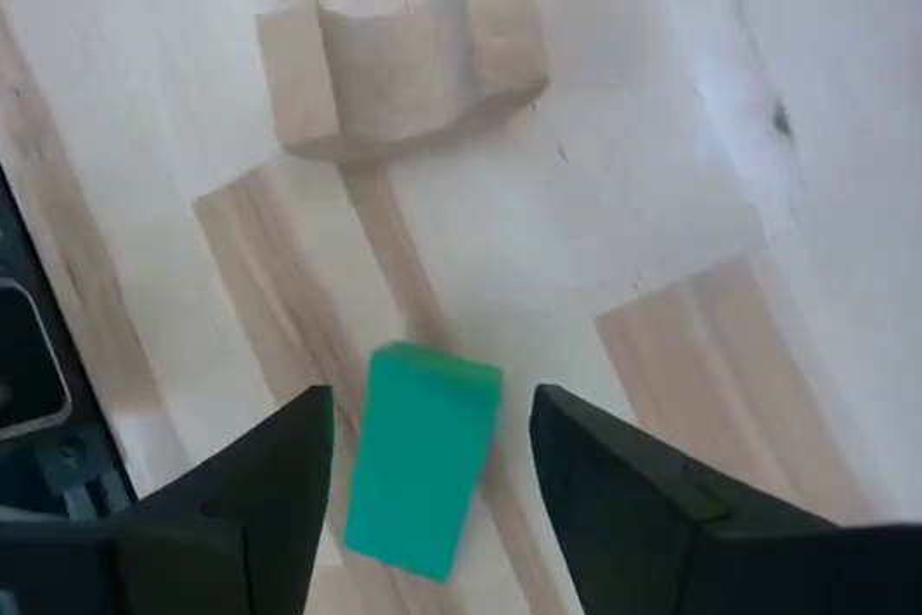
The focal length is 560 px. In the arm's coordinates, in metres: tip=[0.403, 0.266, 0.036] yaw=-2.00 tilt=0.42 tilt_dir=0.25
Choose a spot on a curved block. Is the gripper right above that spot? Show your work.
Curved block: pixel (401, 70)
Going straight down, the gripper lands at: (443, 397)
Gap right in the picture ≈ -0.009 m
Gap up in the picture ≈ 0.071 m
Picture right, in the arm's axes = (cos(yaw), sin(yaw)) = (cos(-2.00), sin(-2.00)) = (-0.416, -0.909)
Picture up, in the arm's axes = (-sin(yaw), cos(yaw)) = (0.909, -0.416)
Move = gap right × picture right + gap up × picture up = -0.009 × (-0.416, -0.909) + 0.071 × (0.909, -0.416) = (0.068, -0.021) m
New position = tip + move = (0.403, 0.266) + (0.068, -0.021) = (0.471, 0.245) m
Distance to move = √(0.068² + (-0.021)²) = 0.071 m
Lined up (within 0.02 m)? 0.071 ≥ 0.02, so no
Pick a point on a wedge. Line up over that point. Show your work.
Wedge: pixel (420, 454)
Going straight down, the gripper lands at: (443, 397)
Gap right in the picture ≈ -0.005 m
Gap up in the picture ≈ -0.015 m
Picture right, in the arm's axes = (cos(yaw), sin(yaw)) = (cos(-2.00), sin(-2.00)) = (-0.416, -0.909)
Picture up, in the arm's axes = (-sin(yaw), cos(yaw)) = (0.909, -0.416)
Move = gap right × picture right + gap up × picture up = -0.005 × (-0.416, -0.909) + (-0.015) × (0.909, -0.416) = (-0.012, 0.011) m
New position = tip + move = (0.403, 0.266) + (-0.012, 0.011) = (0.391, 0.277) m
Distance to move = √((-0.012)² + 0.011²) = 0.016 m
Lined up already (within 0.02 m)? 0.016 < 0.02, so yes
